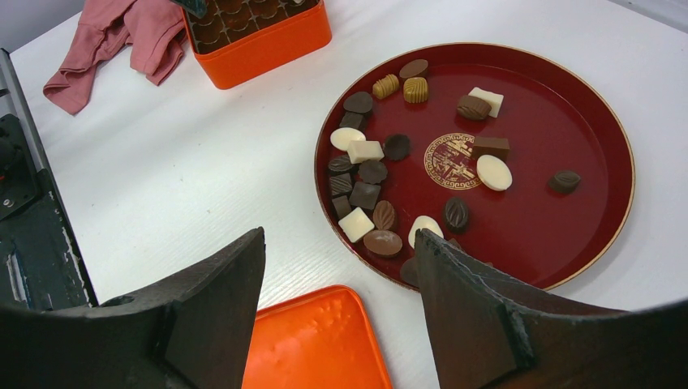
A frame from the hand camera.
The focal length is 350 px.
Are the gripper's fingertips right or left of the round dark-red plate at (540, 231) from this viewpoint?
left
Which horizontal direction in the frame leads the round dark-red plate at (540, 231) to the orange compartmented box at (251, 34)?
left
In terms of the image's left and right, which way does the chocolate at (366, 192) go to reach the round dark-red plate at (540, 231)?
right
Tell me whether the orange compartmented box at (251, 34) needs to go down or up in the image to reach the chocolate at (366, 192).
down
Where is the round dark-red plate at (540, 231) vertically in the frame compared to the orange compartmented box at (251, 34), up or down?
down
